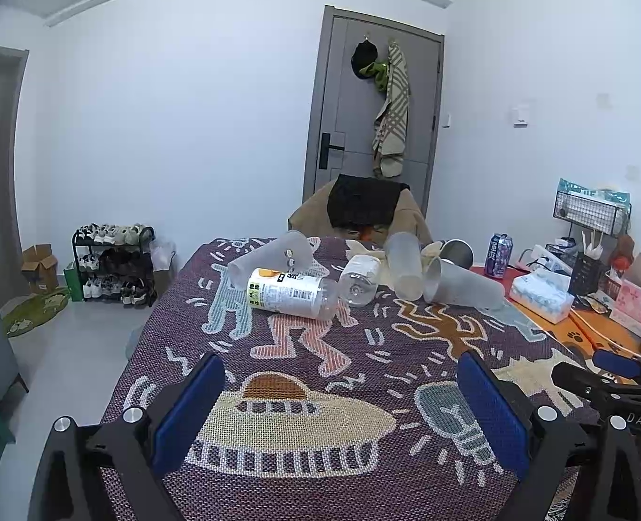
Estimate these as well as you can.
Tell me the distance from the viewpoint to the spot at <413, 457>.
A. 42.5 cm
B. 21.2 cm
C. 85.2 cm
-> B
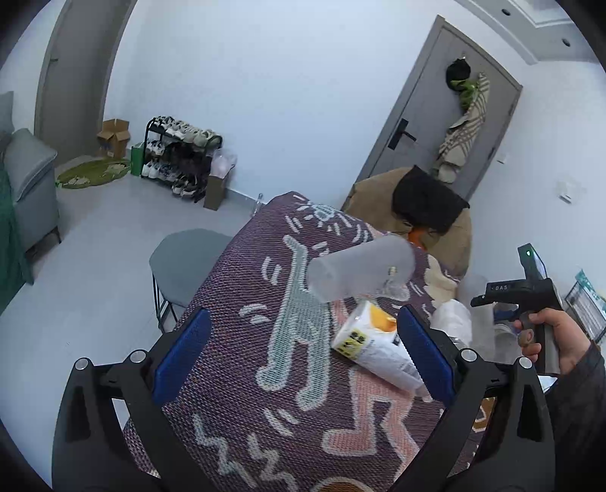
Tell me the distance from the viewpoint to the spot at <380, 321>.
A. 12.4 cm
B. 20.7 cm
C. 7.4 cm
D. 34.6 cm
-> B
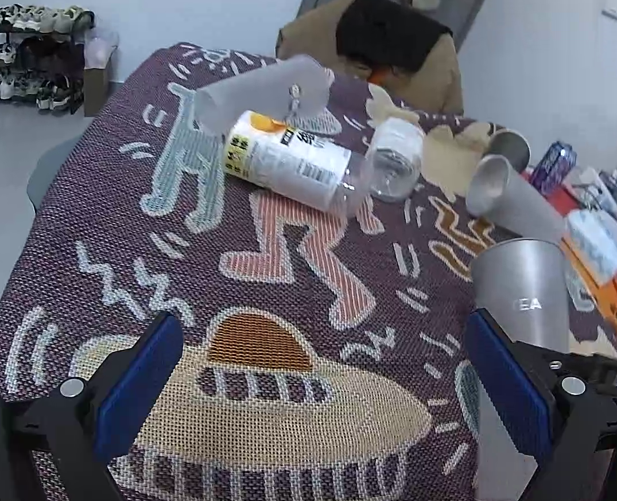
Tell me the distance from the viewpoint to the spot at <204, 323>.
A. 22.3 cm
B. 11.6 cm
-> A
